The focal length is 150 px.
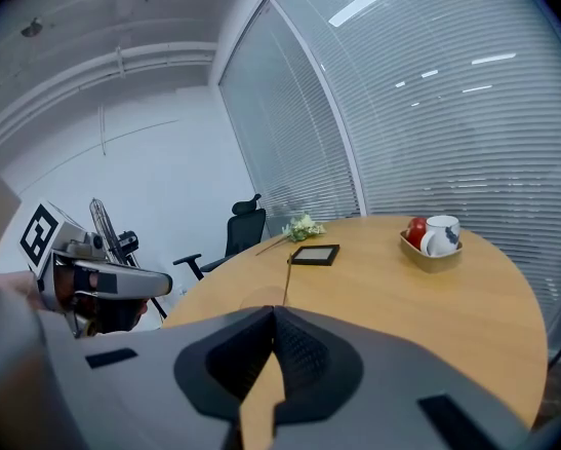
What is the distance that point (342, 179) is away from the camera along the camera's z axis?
803 millimetres

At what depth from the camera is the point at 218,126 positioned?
147.1cm

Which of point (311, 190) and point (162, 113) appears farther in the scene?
point (162, 113)

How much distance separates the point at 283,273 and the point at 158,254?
1.426 metres

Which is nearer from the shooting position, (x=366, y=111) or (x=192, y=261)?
(x=366, y=111)

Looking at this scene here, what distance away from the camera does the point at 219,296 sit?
16.88 inches

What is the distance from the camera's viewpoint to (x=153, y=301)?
0.928m

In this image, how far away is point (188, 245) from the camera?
137.8 centimetres

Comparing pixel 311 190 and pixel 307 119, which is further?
pixel 311 190

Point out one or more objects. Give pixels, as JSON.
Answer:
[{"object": "spoon", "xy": [285, 284]}]

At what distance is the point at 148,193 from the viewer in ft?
3.882

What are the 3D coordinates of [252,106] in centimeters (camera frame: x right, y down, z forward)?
(-21.6, -97.2, 108.3)

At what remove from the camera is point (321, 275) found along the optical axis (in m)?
0.396

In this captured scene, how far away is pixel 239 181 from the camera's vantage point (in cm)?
159.0

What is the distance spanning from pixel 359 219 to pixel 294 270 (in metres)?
0.457

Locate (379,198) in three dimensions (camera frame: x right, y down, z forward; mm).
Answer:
(473, -126, 668)

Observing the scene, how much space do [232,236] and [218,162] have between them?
0.796 m

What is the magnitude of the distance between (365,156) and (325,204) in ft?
1.263
